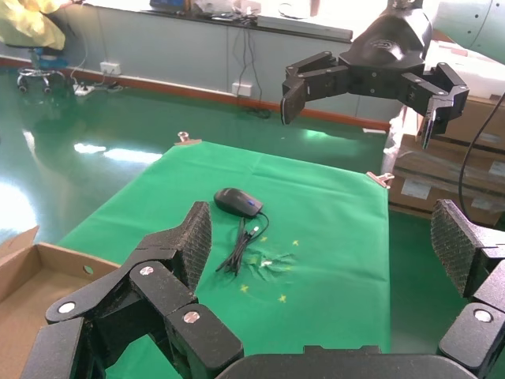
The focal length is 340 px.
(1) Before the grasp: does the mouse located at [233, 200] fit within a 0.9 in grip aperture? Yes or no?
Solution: No.
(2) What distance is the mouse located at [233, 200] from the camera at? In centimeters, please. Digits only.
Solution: 71.8
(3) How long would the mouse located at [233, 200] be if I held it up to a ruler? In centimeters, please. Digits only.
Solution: 10.2
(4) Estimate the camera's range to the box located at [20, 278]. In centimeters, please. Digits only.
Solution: 52.0
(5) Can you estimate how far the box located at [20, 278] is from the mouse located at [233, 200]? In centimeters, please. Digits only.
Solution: 36.9
